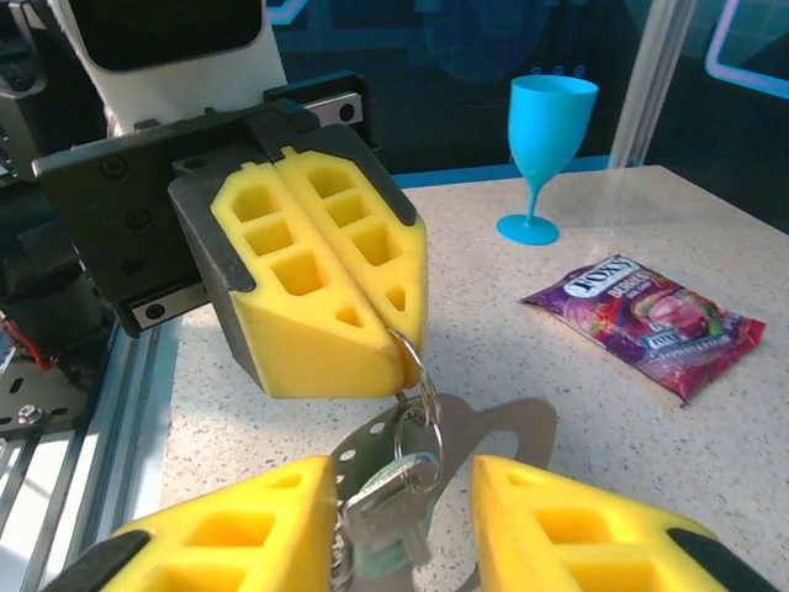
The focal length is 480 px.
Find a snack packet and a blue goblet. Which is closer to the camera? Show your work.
Snack packet: pixel (670, 332), depth ≈ 38.9 cm
Blue goblet: pixel (549, 105), depth ≈ 46.0 cm
Depths: 38.9 < 46.0
Closer to the camera: snack packet
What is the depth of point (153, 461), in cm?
32.7
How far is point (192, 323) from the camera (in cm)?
43.2
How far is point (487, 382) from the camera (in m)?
0.382
